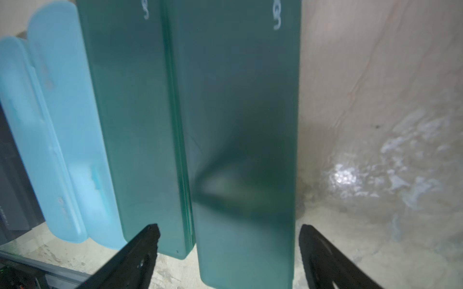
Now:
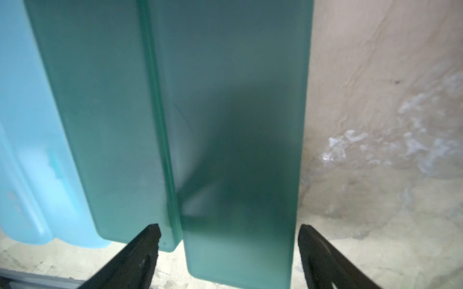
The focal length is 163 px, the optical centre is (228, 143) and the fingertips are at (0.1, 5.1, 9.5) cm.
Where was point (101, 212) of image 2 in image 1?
[129, 220]
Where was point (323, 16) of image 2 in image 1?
[310, 72]
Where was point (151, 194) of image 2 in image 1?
[169, 207]
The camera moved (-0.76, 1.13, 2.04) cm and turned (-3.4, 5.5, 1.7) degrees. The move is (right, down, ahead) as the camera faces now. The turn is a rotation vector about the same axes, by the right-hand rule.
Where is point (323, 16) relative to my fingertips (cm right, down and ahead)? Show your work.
Same point in image 1: (310, 72)
Lens distortion: small
With the camera's turn undone = (310, 72) rotated by (3.4, -5.5, -1.7) degrees = (291, 61)
Parallax in y = 61 - 16 = 45 px
Pixels from centre = 61 - 143 = -82 px
Depth = (focal length · move down - pixels from centre · move ahead) / parallax = (163 · 1.13 - (-82) · 2.04) / 45 = (184.19 - (-167.28)) / 45 = 351.47 / 45 = 7.8 cm
Right of the camera ≈ 4.5 cm
Down from the camera ≈ -5.7 cm
From the fingertips = (right, down, depth) - fingertips = (4.5, -5.7, 7.8) - (0.1, 5.1, 9.5) = (4.4, -10.8, -1.7) cm
Between the fingers? no
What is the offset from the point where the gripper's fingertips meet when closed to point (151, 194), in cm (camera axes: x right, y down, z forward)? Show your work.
Same point in image 1: (169, 207)
Lens distortion: small
With the camera's turn undone = (169, 207) rotated by (3.4, -5.5, -1.7) degrees = (154, 200)
Parallax in y = 200 - 194 = 6 px, too small to triangulate
Estimated depth ≈ 10.7 cm
Right of the camera ≈ -5.1 cm
Down from the camera ≈ 3.1 cm
From the fingertips = (right, down, depth) - fingertips = (-5.1, 3.1, 10.7) - (0.1, 5.1, 9.5) = (-5.2, -2.0, 1.2) cm
Between the fingers? no
